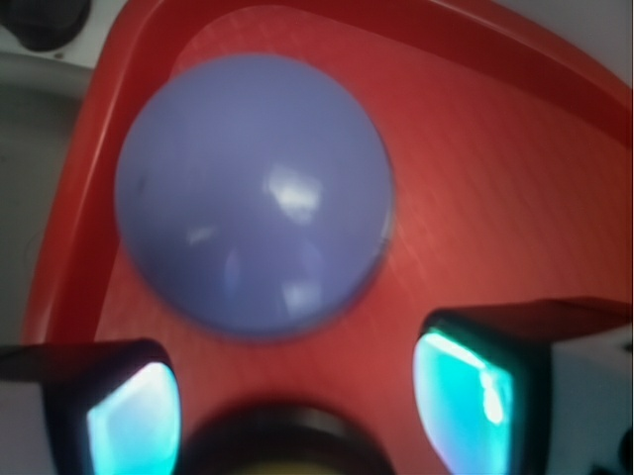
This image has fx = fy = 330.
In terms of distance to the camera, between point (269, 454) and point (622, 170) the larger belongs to point (622, 170).
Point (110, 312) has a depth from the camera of 0.109 m.
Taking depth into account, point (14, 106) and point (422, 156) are 0.166 m apart.
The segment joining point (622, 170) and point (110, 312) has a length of 0.209 m.
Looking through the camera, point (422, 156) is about 0.117 m away.
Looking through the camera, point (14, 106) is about 0.124 m away.
